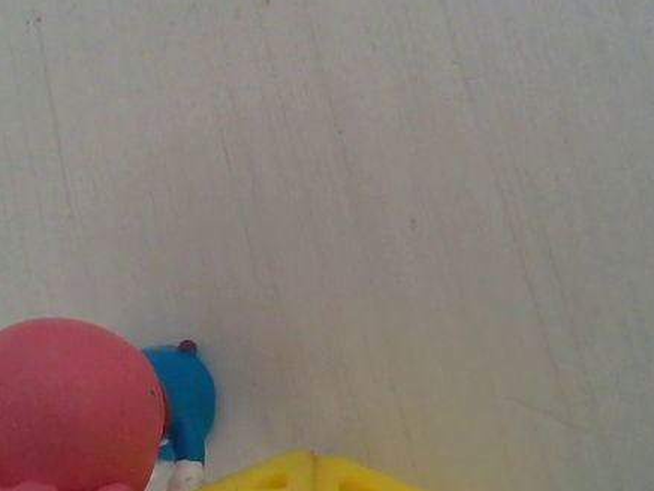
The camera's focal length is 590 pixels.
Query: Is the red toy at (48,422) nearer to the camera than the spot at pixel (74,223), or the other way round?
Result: The red toy at (48,422) sits closer.
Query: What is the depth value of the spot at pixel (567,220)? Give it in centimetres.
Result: I'd say 8.3 centimetres.
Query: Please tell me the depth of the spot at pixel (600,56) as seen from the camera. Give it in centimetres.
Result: I'd say 8.3 centimetres.
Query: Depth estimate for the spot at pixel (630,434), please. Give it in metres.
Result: About 0.080 metres.
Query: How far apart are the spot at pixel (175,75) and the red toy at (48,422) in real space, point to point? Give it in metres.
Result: Roughly 0.067 metres in a straight line.
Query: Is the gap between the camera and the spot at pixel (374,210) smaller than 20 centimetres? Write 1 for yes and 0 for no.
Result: 1
